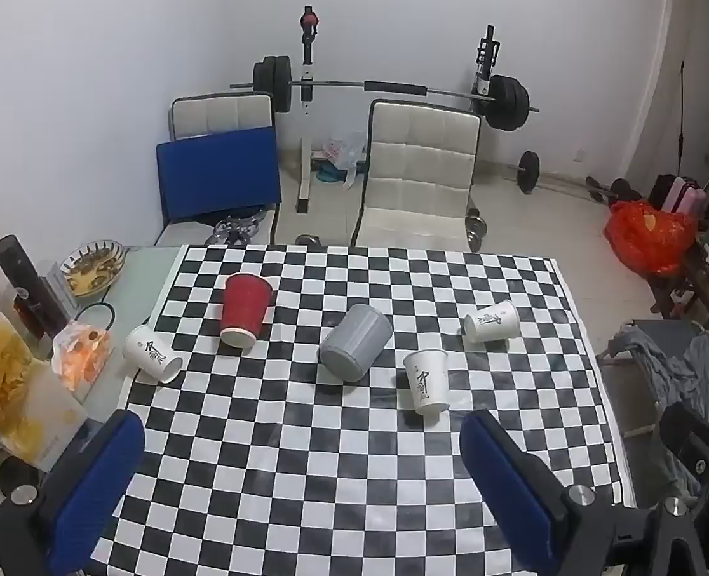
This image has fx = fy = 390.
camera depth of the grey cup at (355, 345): 0.59 meters
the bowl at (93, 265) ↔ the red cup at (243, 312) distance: 0.43 meters
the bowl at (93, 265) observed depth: 0.74 meters
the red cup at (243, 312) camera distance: 0.63 meters
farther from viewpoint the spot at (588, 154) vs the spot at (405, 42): The spot at (588, 154)
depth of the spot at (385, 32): 1.93 meters
